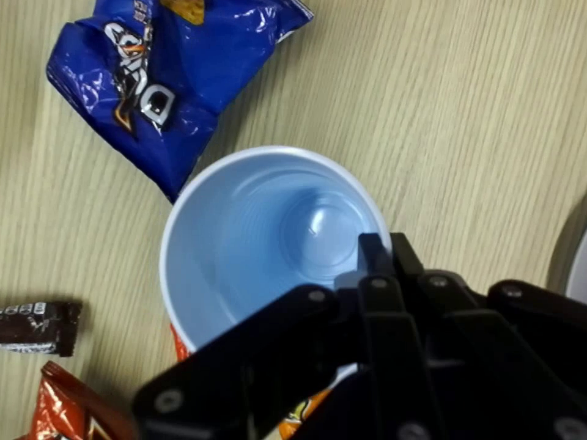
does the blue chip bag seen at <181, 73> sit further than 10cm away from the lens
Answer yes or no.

Yes

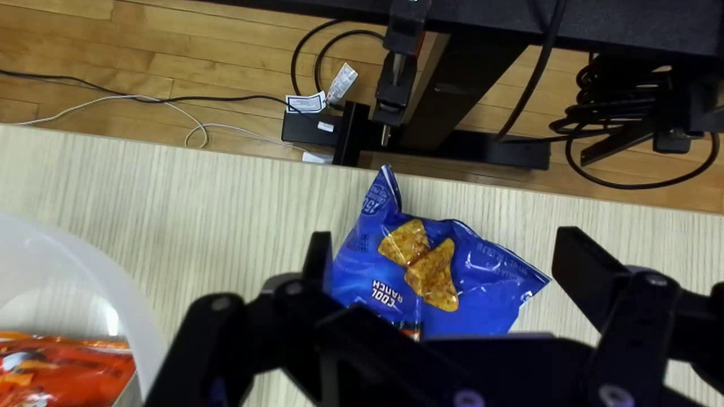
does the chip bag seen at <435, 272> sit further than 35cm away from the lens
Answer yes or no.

No

